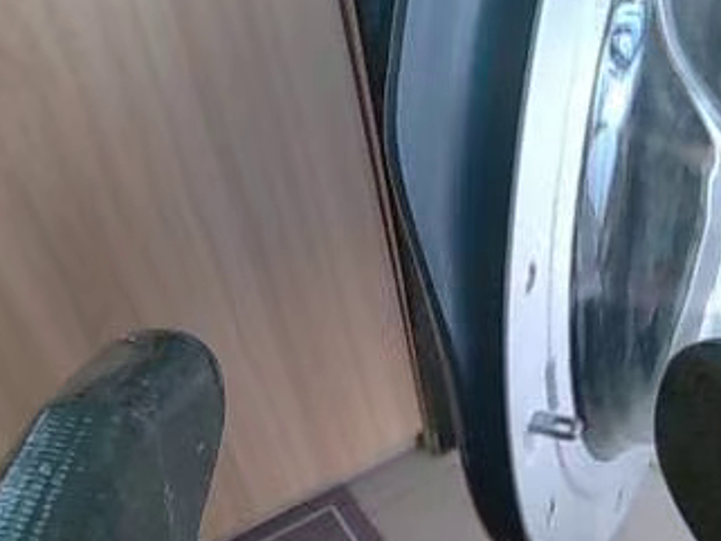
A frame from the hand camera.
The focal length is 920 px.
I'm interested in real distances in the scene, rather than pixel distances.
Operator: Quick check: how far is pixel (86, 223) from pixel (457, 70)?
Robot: 41 centimeters
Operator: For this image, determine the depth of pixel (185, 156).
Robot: 67 centimeters
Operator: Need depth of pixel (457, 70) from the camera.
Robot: 31 centimeters
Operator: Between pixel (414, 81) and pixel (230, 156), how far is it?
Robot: 39 centimeters
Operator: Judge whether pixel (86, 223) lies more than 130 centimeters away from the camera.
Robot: No
